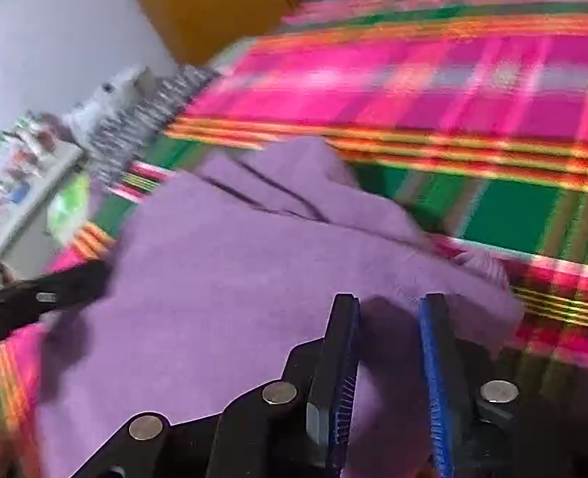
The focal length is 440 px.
Query: Roughly how far is pixel <502, 312> from pixel <41, 148> in the actual scene? [centimeters] Number only.
Result: 149.9
Query: Distance from pixel <27, 58> to pixel <33, 54>? [centimeters] Number only.
Result: 2.7
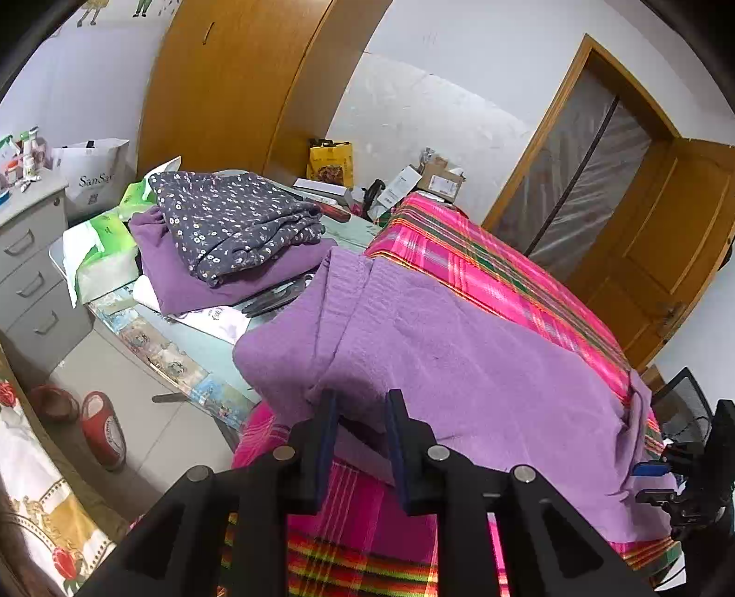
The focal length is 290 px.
Query: Roughly how far is pixel <356, 363> from pixel <474, 531> in the actual scene? [centimeters] Number only.
Result: 9.7
Query: Distance from pixel <407, 176> to pixel <353, 118>? [centimeters] Number only.
Result: 45.8
